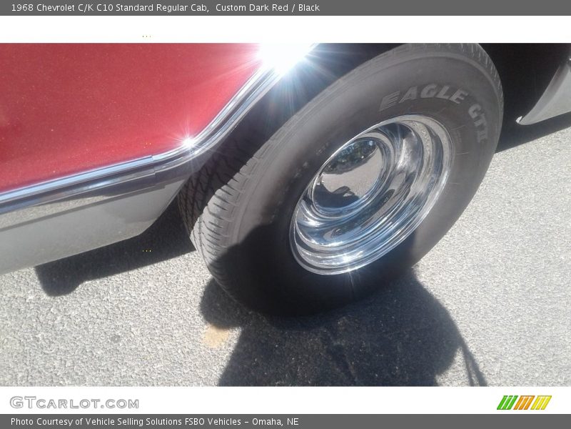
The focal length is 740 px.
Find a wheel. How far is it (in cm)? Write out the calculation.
Position in the image: (347, 181)
Edge pixels: (213, 273), (499, 81)
Apparent size = sqrt((499 - 213)^2 + (273 - 81)^2) = 344 px
True size: about 67.1 cm
Depth = focal length * true size / apparent size = 740 * 67.1 / 344 = 144.3 cm
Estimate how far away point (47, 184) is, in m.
1.17
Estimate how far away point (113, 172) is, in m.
1.19
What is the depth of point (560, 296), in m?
1.68
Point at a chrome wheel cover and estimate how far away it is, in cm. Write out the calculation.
Position in the image: (371, 194)
Edge pixels: (300, 263), (441, 126)
Apparent size = sqrt((441 - 300)^2 + (263 - 126)^2) = 197 px
True size: about 42.2 cm
Depth = focal length * true size / apparent size = 740 * 42.2 / 197 = 158.5 cm
